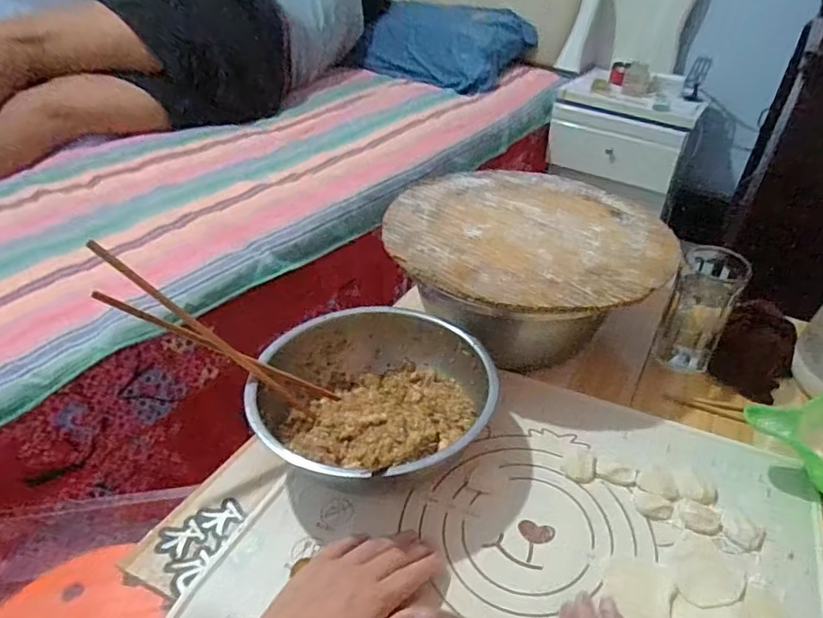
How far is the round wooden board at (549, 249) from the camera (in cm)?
65.6
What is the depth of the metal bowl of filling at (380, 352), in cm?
53.5
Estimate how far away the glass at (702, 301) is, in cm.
63.8
